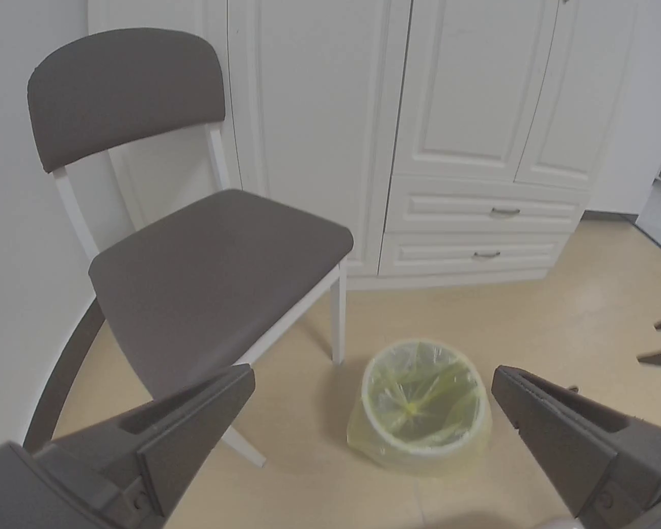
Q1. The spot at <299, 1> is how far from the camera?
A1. The spot at <299, 1> has a depth from the camera of 39.8 centimeters.

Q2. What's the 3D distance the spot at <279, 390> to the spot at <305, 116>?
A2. The Euclidean distance from the spot at <279, 390> to the spot at <305, 116> measures 69.5 centimeters.

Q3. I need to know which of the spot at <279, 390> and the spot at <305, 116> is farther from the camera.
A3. Depth comparison of the spot at <279, 390> and the spot at <305, 116>: the farther is the spot at <279, 390>.

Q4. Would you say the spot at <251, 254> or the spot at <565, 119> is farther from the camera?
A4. For the spot at <251, 254> versus the spot at <565, 119>, the deeper object is the spot at <565, 119>.

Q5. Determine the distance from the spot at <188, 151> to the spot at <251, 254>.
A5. The segment joining the spot at <188, 151> and the spot at <251, 254> has a length of 41.1 centimeters.

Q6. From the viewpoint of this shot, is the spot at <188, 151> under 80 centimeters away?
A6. yes

